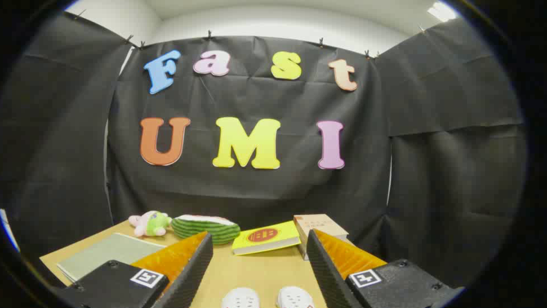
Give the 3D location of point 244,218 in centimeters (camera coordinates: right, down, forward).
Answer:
(-14.7, 38.4, 88.9)

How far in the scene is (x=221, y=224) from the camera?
651mm

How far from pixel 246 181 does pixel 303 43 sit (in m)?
1.06

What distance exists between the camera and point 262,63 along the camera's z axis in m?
0.94

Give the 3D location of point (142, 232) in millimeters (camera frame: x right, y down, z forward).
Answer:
(-537, 371, 531)

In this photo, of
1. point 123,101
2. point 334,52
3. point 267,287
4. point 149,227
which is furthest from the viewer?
point 334,52

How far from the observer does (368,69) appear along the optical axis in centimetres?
99.8

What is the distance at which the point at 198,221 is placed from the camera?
616 mm

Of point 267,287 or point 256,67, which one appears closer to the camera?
point 267,287

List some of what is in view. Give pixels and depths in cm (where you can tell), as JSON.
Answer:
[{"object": "green striped plush", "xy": [207, 225], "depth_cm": 61.7}, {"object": "yellow book", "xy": [266, 236], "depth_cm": 65.5}, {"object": "brownish box", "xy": [318, 225]}, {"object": "table", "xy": [261, 271], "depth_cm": 49.8}]

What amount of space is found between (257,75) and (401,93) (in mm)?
892

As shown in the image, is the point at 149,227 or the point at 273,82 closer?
the point at 149,227

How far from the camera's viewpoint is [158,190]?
828 millimetres

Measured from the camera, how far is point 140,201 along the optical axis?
0.80m

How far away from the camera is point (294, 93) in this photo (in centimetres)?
95.1

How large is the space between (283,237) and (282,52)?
1.12 m

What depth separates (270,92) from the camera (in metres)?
0.94

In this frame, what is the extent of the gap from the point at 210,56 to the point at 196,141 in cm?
61.2
